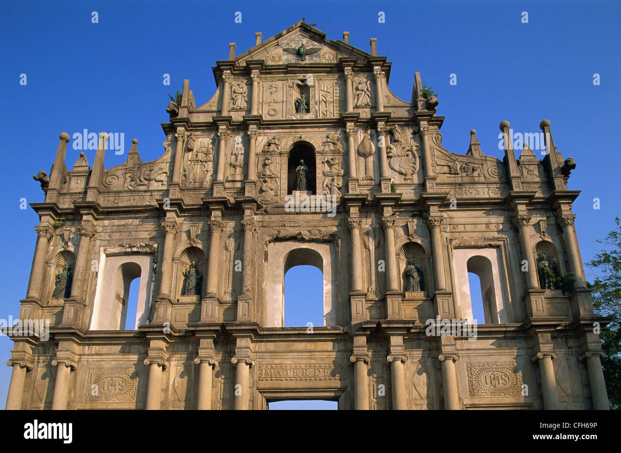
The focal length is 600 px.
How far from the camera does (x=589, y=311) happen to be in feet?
57.7

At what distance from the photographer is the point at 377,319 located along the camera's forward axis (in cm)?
1762

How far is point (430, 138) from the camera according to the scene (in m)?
21.2

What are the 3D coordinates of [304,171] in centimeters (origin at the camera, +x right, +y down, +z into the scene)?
(-21, -191, 2091)

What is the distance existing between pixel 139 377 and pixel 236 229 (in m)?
5.39

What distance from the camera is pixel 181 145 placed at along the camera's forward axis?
21.2m

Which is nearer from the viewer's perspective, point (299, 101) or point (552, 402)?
point (552, 402)

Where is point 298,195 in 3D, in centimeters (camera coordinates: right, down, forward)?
(-39, -103, 2023)

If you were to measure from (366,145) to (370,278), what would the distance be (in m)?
4.97

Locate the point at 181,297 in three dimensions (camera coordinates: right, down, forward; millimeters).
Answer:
(-4007, 2200, 18734)

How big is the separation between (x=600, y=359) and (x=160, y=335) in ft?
40.8

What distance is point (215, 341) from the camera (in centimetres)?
1753

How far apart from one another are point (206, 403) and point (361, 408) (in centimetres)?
427

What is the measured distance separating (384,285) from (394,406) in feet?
12.0

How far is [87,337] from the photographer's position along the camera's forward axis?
1797cm

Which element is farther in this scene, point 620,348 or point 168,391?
point 620,348

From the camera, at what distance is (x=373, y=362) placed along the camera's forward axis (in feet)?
56.8

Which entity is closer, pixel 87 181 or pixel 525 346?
pixel 525 346

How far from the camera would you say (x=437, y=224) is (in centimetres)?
1911

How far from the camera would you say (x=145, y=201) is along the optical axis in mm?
20359
